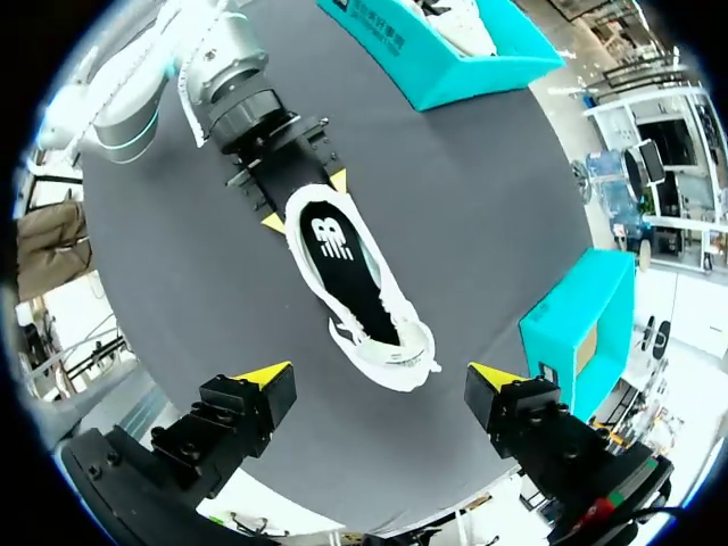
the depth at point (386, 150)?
About 29.7cm from the camera.
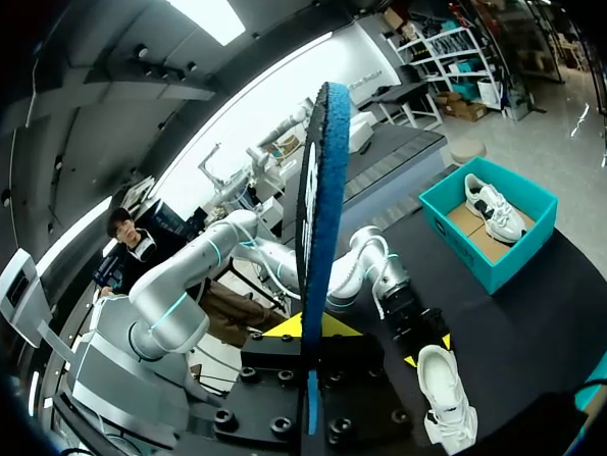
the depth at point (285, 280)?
About 64.9cm from the camera.
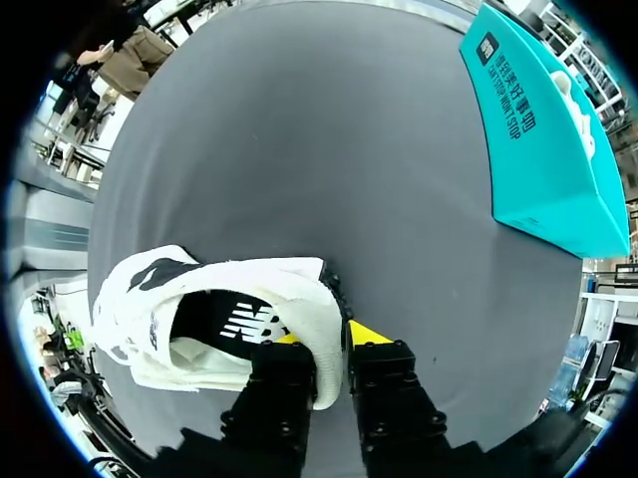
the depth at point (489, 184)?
About 18.7cm from the camera.
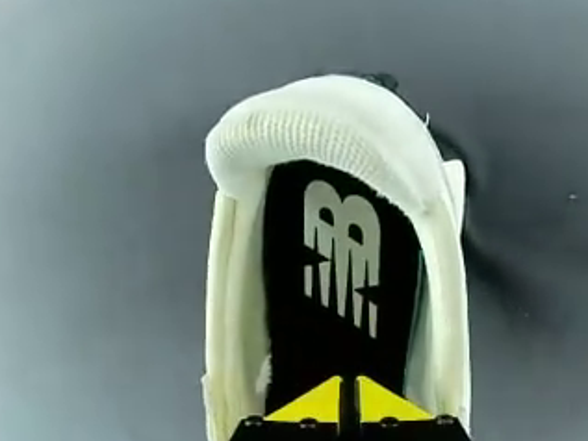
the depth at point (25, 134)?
About 24.6cm from the camera.
